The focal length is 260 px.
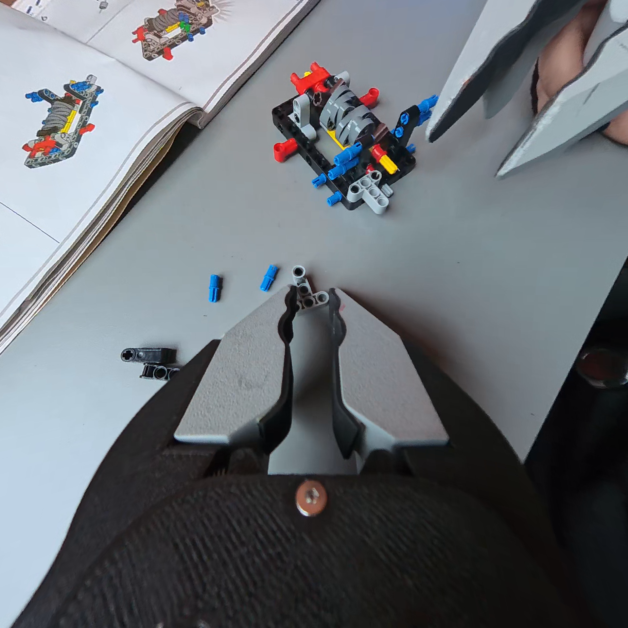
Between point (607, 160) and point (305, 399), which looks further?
point (607, 160)

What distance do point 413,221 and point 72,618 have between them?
0.20 meters

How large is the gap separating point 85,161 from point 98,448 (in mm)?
172

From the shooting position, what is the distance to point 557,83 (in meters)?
0.15

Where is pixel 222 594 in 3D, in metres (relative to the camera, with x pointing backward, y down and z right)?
(-0.039, 0.042, -0.014)

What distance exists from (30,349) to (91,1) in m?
0.27

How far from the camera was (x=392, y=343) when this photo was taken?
0.09 meters

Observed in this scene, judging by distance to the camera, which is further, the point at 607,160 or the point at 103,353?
the point at 607,160

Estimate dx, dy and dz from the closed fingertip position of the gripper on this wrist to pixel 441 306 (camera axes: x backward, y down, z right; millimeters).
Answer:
(-4, 10, 76)

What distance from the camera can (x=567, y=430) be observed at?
0.619ft

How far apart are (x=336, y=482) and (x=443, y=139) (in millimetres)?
223

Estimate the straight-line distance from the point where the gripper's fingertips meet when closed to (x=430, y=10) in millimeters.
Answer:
263

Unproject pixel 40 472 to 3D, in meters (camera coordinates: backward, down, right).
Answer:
(-0.131, 0.079, -0.136)

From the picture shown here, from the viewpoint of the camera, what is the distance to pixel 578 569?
155mm

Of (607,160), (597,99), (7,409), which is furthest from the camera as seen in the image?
(607,160)

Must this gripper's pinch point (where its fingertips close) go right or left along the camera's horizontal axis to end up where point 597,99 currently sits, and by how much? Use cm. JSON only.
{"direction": "right", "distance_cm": 9.6}

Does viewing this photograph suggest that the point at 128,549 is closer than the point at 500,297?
Yes

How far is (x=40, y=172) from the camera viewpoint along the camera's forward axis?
0.17 metres

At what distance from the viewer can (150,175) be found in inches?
6.89

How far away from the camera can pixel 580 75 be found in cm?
9.2

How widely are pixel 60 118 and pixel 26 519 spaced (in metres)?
0.24

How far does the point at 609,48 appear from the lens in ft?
0.28

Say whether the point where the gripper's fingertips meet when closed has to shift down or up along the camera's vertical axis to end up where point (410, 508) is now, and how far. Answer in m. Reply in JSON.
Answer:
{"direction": "down", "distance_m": 0.051}

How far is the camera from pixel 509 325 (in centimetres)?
15.4

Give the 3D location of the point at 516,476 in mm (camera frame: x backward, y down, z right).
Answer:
(-57, 35, 43)

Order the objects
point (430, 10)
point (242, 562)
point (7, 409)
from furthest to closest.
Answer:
point (430, 10), point (7, 409), point (242, 562)

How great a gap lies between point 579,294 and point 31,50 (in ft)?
1.30
